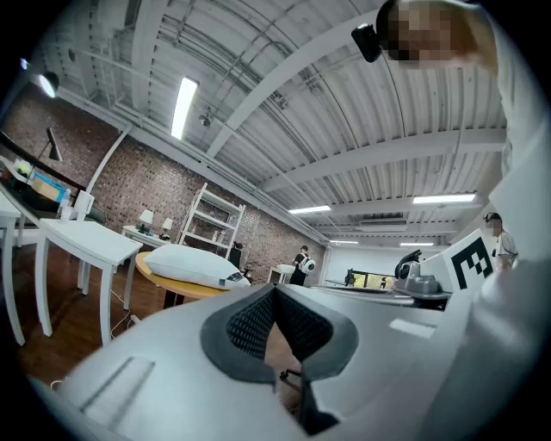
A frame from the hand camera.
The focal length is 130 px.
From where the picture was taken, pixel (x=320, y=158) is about 2.25 metres away.
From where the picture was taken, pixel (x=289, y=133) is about 1.92 metres away.
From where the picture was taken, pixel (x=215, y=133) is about 2.23 metres away.
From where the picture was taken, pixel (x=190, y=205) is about 2.60 metres away.
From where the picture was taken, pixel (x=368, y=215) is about 3.62 metres away.
